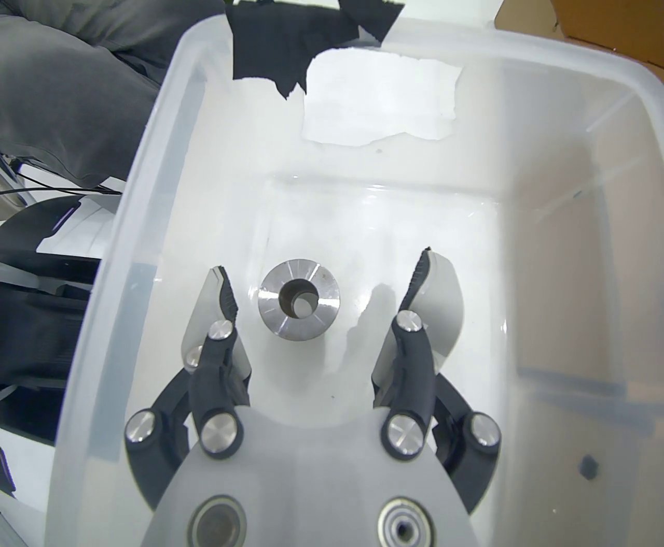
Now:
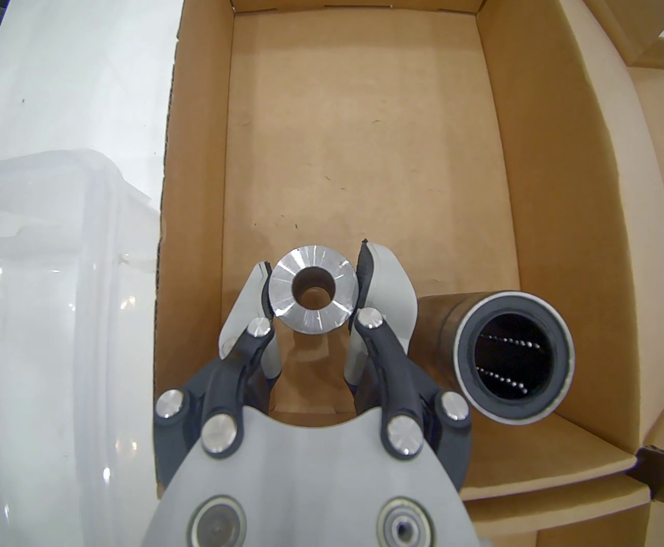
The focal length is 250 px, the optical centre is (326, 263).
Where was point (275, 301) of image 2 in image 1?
moved
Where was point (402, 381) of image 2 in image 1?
on the gripper
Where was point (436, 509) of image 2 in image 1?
on the gripper
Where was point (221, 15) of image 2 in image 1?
[514, 20]
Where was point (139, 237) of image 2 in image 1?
[444, 181]
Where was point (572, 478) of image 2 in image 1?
out of view
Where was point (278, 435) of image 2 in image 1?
on the gripper
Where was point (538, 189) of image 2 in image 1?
out of view
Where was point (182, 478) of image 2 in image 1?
on the gripper
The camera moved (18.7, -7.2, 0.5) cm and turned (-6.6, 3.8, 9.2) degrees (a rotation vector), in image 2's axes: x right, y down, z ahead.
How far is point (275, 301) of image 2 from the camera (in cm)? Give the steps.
In image 1: it moved, so can't triangulate
Depth ≈ 10.5 cm
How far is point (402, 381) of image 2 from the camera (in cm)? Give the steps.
In image 1: it moves with the camera, so can't triangulate
Depth ≈ 6.9 cm
